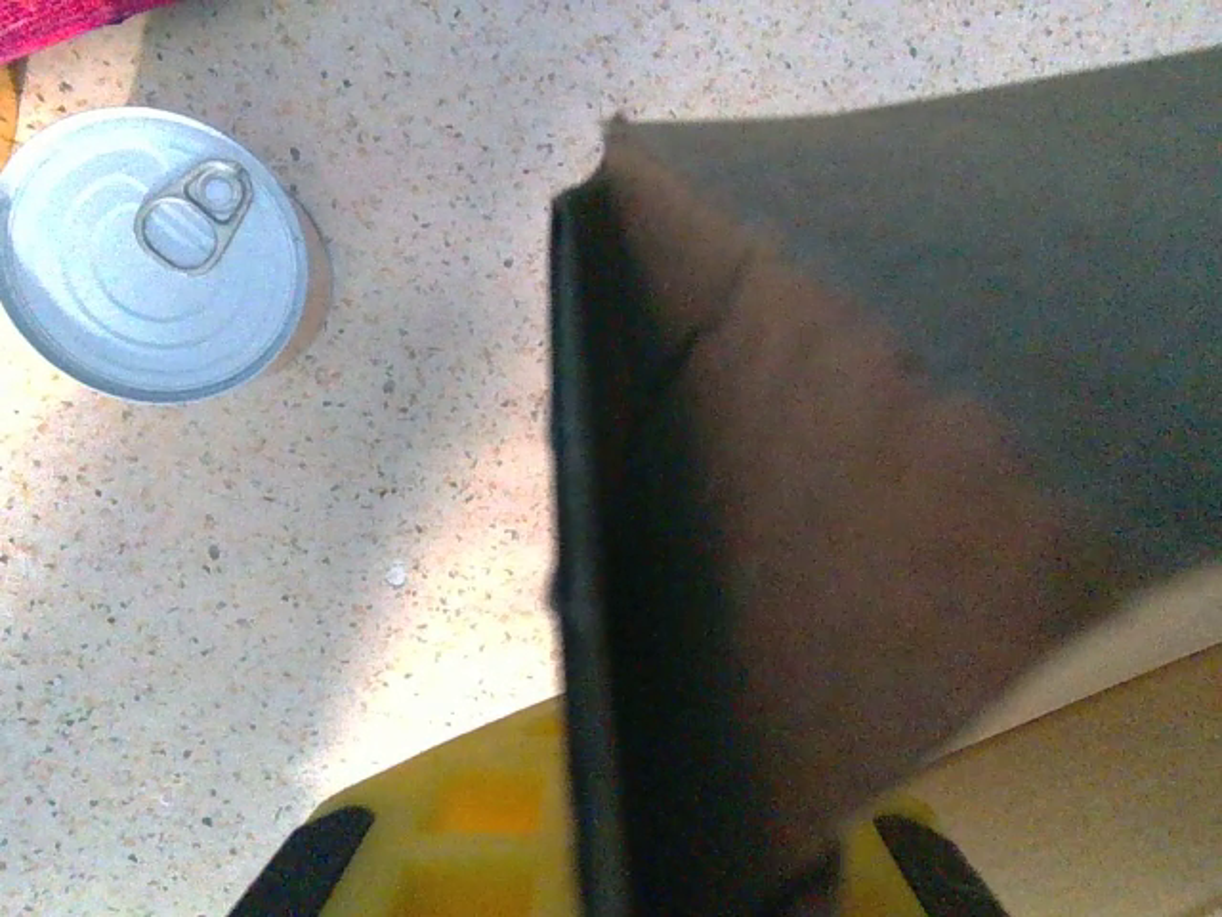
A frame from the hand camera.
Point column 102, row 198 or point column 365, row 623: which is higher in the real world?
Point column 102, row 198
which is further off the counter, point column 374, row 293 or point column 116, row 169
Point column 116, row 169
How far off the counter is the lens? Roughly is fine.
Around 282 millimeters
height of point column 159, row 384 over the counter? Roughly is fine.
Around 60 millimeters
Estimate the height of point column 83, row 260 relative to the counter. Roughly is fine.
Around 61 millimeters
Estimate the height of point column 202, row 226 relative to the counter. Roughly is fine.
Around 61 millimeters
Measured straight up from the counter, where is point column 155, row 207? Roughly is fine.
Around 61 millimeters
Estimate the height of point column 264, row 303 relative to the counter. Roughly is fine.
Around 60 millimeters
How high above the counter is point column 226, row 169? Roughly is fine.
Around 61 millimeters
